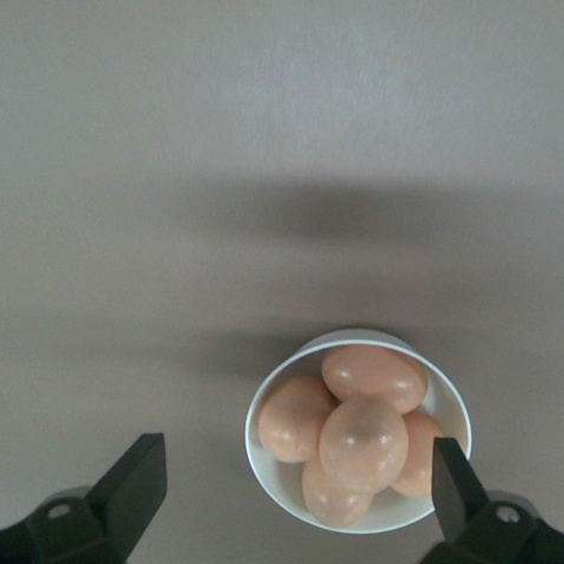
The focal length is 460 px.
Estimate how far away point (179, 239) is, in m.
0.262
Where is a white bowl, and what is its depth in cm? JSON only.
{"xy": [394, 510], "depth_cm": 26.1}
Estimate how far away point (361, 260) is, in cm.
25.8
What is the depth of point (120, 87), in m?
0.241
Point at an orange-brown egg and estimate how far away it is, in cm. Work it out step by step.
Position in the image: (295, 411)
Endpoints: (278, 458), (310, 376)
Size in the image = sqrt((310 - 278)^2 + (458 - 376)^2) = 88 px
Real size: about 4.6 cm
Distance = focal length * real size / size in the image = 460 * 4.6 / 88 = 24.0 cm
